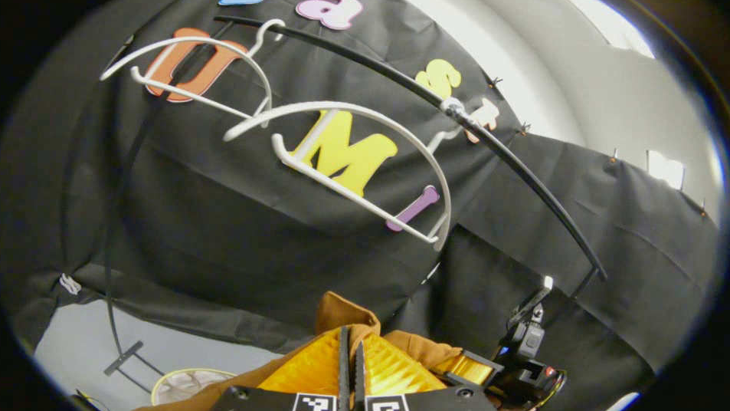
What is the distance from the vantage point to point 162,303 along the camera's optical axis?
78.6cm

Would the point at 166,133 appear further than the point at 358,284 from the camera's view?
No

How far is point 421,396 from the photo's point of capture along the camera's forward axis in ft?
0.182

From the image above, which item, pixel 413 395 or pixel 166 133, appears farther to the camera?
pixel 166 133

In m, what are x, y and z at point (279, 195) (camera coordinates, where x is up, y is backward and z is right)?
(0.044, -0.819, -0.296)

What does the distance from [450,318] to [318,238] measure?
2.333ft

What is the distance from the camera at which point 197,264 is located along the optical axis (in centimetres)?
79.0

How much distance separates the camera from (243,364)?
2.940ft

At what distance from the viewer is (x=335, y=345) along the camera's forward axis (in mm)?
102

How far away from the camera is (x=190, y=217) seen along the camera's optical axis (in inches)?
28.54

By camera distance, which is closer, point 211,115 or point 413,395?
point 413,395

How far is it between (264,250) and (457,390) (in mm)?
882

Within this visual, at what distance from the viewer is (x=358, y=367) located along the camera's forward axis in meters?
0.082

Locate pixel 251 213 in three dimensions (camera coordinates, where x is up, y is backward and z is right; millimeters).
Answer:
(-27, -801, -400)

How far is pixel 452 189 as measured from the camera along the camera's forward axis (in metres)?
0.935

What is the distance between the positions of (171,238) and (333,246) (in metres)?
0.646

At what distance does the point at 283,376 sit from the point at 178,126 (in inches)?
32.93
